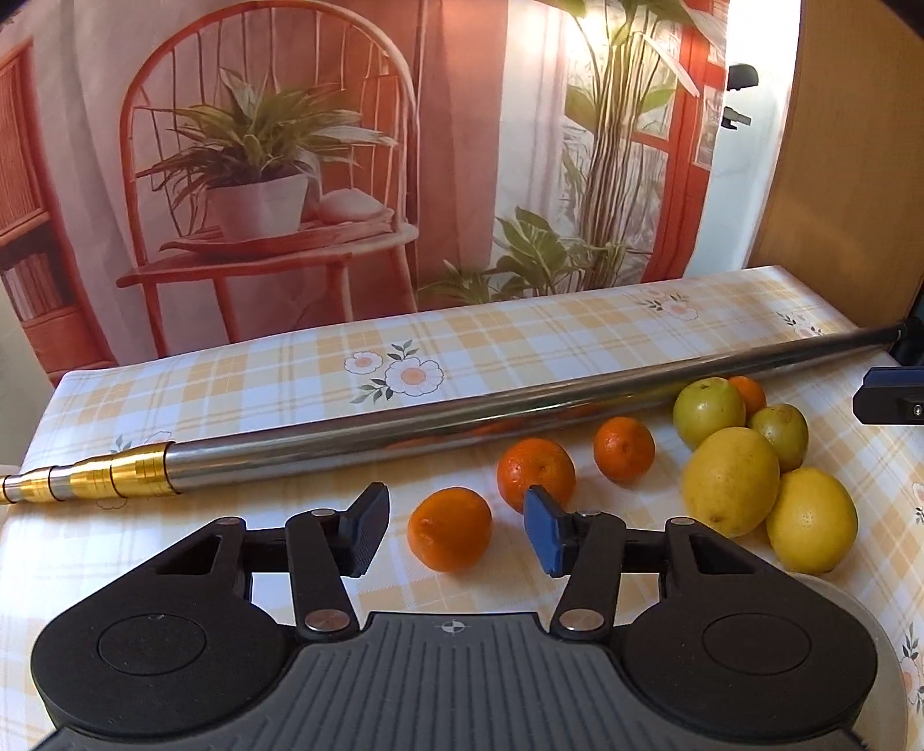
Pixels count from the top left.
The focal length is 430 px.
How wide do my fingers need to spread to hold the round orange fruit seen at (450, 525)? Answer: ~1.5 inches
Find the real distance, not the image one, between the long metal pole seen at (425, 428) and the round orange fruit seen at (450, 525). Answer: ~2.4 inches
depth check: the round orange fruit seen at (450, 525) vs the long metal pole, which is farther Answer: The long metal pole
